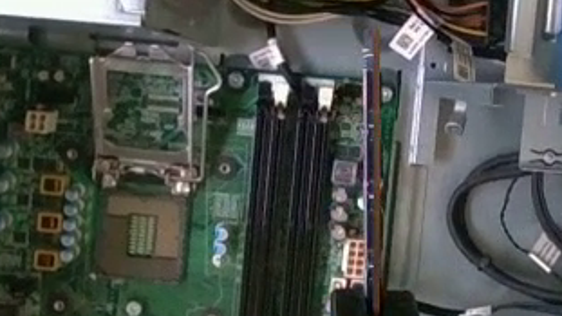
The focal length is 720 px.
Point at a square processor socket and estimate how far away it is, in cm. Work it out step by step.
Location: (140, 244)
Opposite edges: (98, 233), (185, 240)
Size in pixels = sqrt((185 - 98)^2 + (240 - 233)^2) = 87 px
Physical size ≈ 4.2 cm
Distance from the camera = focal length * physical size / size in pixels = 720 * 4.2 / 87 = 34.8 cm
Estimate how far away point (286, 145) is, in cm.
34.2
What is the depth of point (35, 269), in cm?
34.8
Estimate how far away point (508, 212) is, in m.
0.367
